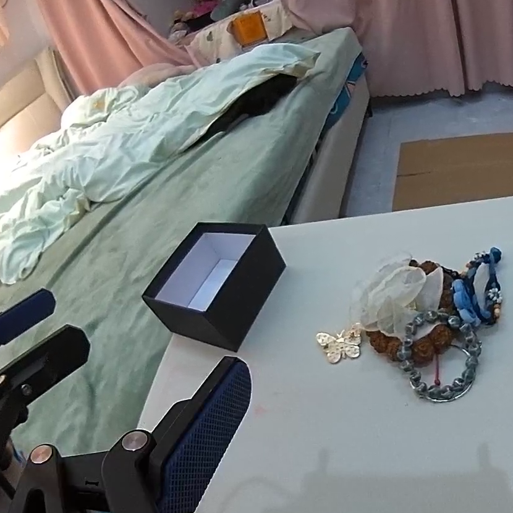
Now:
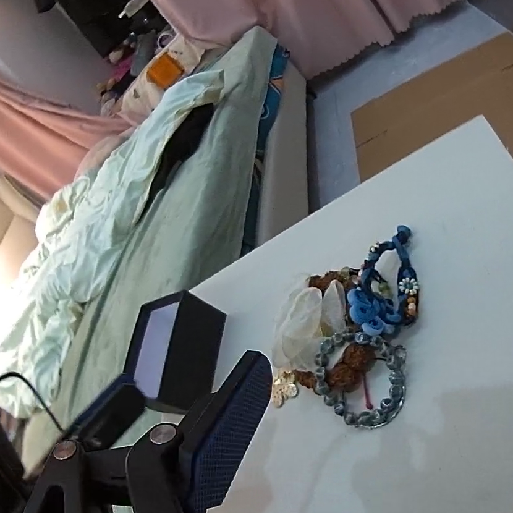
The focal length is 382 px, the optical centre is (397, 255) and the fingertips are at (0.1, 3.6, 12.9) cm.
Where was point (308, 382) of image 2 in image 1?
[385, 346]
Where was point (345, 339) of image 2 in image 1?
[439, 318]
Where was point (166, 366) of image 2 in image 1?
[223, 287]
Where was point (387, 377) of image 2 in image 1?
[462, 362]
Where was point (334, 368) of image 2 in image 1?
[420, 339]
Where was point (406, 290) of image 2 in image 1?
[494, 298]
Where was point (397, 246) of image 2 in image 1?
[491, 262]
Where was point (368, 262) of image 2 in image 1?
[474, 264]
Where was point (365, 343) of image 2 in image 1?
[455, 327]
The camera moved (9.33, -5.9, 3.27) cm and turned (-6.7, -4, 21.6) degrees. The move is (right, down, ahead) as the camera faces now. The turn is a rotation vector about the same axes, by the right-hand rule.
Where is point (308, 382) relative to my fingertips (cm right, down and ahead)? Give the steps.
In image 1: (385, 346)
Lens distortion: small
With the camera's turn undone = (385, 346) rotated by (6.7, 4, -21.6) degrees = (437, 294)
Disparity in x = 437 - 308 = 129 px
Pixels from centre = 437 - 397 = 40 px
Depth = (focal length × move right - pixels from centre × move ahead) / disparity = (382 × 9.33 - 40 × 3.27) / 129 = (3564.06 - 130.8) / 129 = 3433.26 / 129 = 26.6 cm
Right of the camera ≈ -6.6 cm
Down from the camera ≈ 9.4 cm
From the fingertips = (right, down, depth) - fingertips = (-6.6, 9.4, 26.6) - (0.1, 3.6, 12.9) = (-6.7, 5.8, 13.7) cm
If I closed now, would that point be between the fingertips? no
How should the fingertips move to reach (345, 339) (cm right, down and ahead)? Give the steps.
In image 1: (439, 318)
Lens distortion: small
With the camera's turn undone = (439, 318) rotated by (6.7, 4, -21.6) degrees = (477, 249)
Disparity in x = 477 - 345 = 132 px
Pixels from centre = 477 - 397 = 80 px
Depth = (focal length × move right - pixels from centre × move ahead) / disparity = (382 × 9.33 - 80 × 3.27) / 132 = (3564.06 - 261.6) / 132 = 3302.46 / 132 = 25.0 cm
Right of the camera = (x - centre x) × depth / focal length = (345 - 397) × 25.0 / 382 = -3.4 cm
Down from the camera = (y - centre y) × depth / focal length = (339 - 255) × 25.0 / 382 = 5.5 cm
From the fingertips = (right, down, depth) - fingertips = (-3.4, 5.5, 25.0) - (0.1, 3.6, 12.9) = (-3.5, 1.9, 12.1) cm
If I closed now, would that point be between the fingertips? no
